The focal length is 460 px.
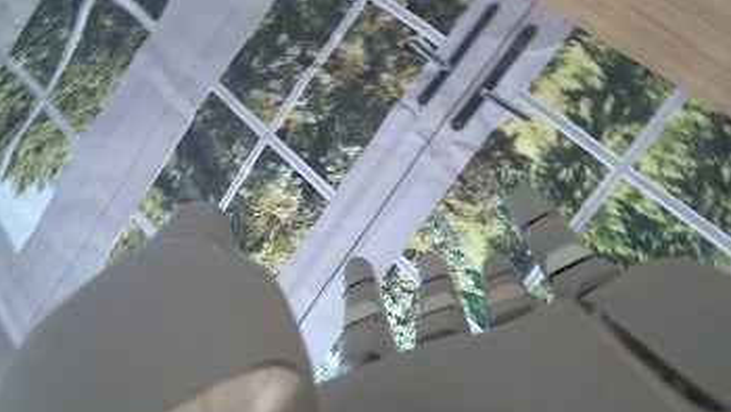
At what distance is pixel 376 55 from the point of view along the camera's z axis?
0.542 m

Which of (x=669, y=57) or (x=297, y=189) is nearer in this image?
(x=669, y=57)

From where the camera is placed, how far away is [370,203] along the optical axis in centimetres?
51.9

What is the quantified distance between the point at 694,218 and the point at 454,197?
21.3cm

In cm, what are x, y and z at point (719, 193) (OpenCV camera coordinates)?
(31.4, -1.0, 42.2)

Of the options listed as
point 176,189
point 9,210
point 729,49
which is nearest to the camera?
point 729,49

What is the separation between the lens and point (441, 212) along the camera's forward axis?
0.491 m

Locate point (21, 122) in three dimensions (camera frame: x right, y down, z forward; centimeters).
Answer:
(-56.7, -12.6, 75.3)

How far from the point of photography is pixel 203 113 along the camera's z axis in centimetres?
62.0

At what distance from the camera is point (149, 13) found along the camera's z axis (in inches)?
26.88

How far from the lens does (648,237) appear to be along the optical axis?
0.433m

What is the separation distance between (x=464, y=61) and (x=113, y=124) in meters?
0.509

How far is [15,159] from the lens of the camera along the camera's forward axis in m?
0.748

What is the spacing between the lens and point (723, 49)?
35.6cm

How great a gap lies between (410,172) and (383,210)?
4.8 centimetres

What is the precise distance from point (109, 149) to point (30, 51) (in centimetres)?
25.4

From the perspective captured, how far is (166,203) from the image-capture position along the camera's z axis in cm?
62.5

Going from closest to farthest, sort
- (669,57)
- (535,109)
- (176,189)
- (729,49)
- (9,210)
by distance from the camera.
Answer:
1. (729,49)
2. (669,57)
3. (535,109)
4. (176,189)
5. (9,210)

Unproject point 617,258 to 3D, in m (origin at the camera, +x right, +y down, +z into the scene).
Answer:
(0.234, 0.045, 0.438)

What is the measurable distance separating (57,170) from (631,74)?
779mm

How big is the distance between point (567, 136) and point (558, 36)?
0.096 metres

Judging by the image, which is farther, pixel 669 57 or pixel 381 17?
pixel 381 17

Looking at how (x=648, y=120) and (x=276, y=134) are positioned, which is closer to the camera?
(x=648, y=120)
